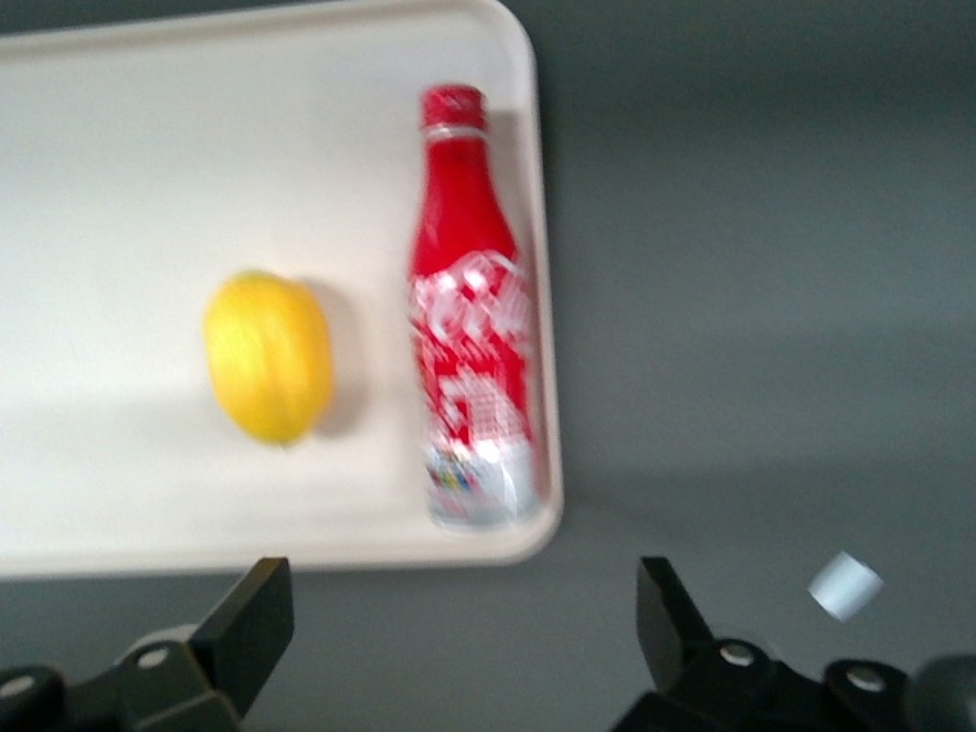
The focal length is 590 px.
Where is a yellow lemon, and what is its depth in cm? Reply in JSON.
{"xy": [266, 328], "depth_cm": 24.9}
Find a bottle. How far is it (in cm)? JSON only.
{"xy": [468, 288], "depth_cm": 24.0}
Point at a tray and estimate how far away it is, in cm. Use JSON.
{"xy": [185, 151], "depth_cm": 28.9}
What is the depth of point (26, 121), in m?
0.292
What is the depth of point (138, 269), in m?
0.298
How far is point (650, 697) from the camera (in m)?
0.078
